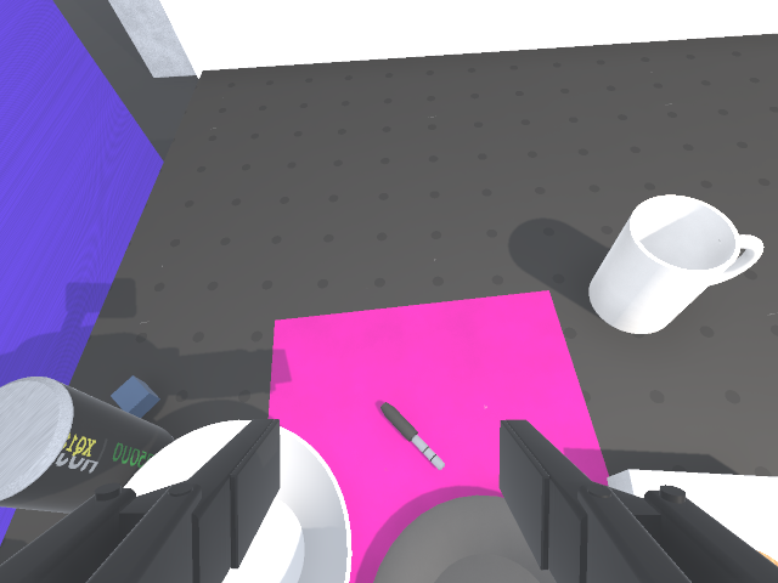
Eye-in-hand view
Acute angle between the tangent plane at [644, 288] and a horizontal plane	90 deg
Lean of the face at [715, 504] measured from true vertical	90 deg
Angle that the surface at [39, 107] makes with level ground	90 deg
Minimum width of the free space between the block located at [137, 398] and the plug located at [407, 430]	18.6 cm
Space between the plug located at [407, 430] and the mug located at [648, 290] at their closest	18.1 cm
